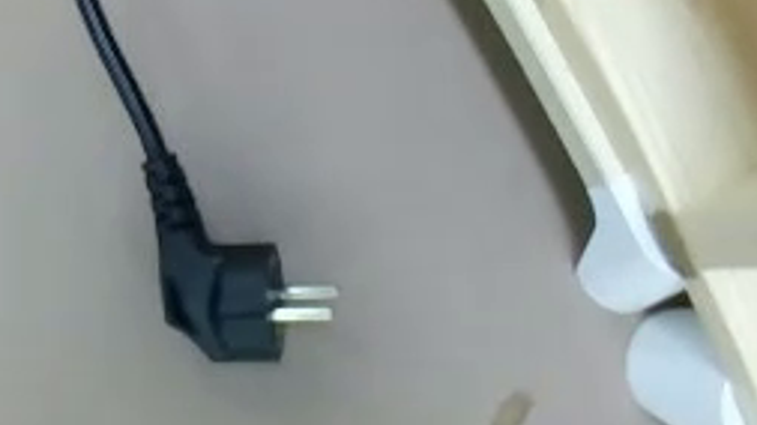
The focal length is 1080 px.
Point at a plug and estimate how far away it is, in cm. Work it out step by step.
Location: (225, 297)
Endpoints: (171, 323), (237, 242)
Size in pixels = √((237 − 171)² + (323 − 242)²) = 104 px
Real size ≈ 3.1 cm
Depth = focal length × real size ÷ size in pixels = 1080 × 3.1 ÷ 104 = 32.2 cm
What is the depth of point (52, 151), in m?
0.338
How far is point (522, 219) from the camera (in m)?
0.348
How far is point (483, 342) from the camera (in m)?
0.348
